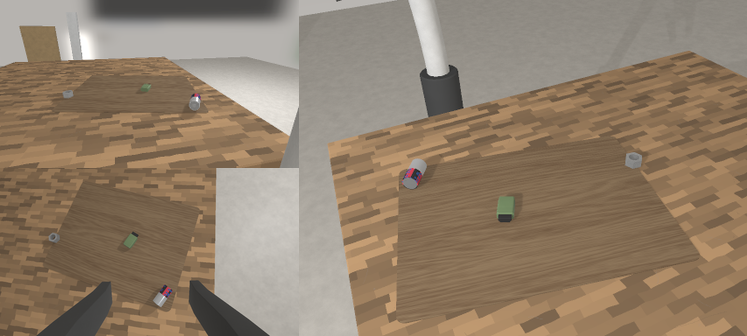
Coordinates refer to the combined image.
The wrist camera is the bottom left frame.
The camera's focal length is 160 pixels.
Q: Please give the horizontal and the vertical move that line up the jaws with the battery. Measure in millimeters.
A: 32 millimeters to the right, 135 millimeters down
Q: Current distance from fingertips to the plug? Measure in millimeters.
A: 336 millimeters
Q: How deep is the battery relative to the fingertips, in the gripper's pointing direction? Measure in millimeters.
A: 240 millimeters
